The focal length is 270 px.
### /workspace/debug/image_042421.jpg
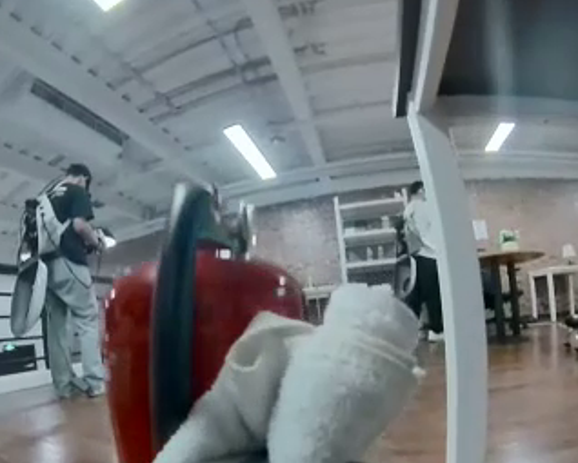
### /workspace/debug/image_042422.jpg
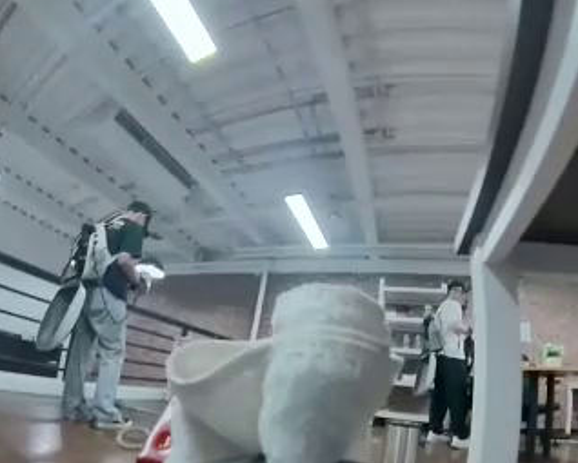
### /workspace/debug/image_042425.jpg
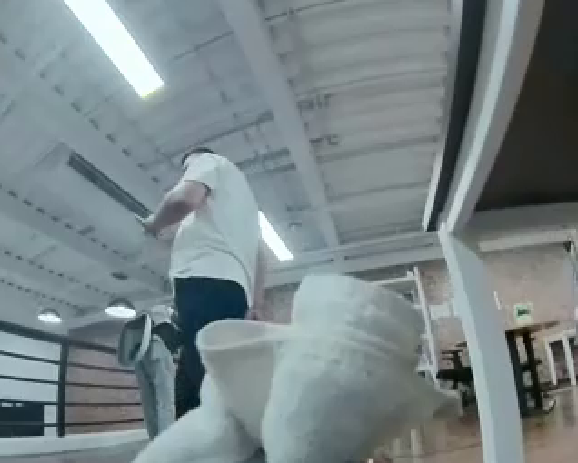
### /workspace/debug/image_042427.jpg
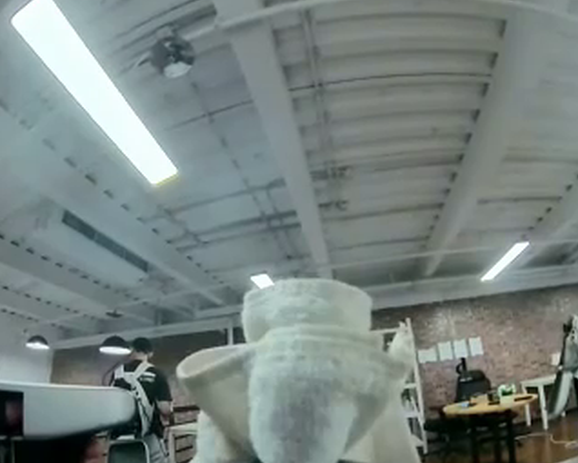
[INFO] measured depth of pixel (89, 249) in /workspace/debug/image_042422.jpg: 5.3 ft
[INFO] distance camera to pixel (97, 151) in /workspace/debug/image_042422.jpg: 12.1 ft
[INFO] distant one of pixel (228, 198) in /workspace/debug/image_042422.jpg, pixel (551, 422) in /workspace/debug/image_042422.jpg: Pixel (228, 198) in /workspace/debug/image_042422.jpg
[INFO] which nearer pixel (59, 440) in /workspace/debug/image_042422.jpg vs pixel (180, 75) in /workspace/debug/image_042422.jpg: Pixel (59, 440) in /workspace/debug/image_042422.jpg
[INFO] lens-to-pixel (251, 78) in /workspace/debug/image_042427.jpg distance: 5.1 ft
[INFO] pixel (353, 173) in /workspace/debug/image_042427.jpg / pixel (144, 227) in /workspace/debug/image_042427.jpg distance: 7.8 ft
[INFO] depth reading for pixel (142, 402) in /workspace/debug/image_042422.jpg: 7.5 ft
